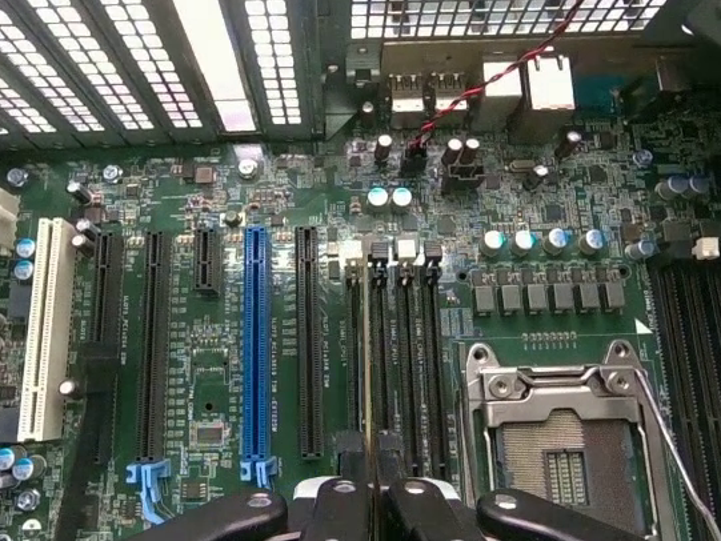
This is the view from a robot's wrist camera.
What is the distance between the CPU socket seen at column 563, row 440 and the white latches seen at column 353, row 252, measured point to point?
11 cm
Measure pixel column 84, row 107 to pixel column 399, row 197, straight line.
13 cm
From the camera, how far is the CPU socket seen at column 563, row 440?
20 cm
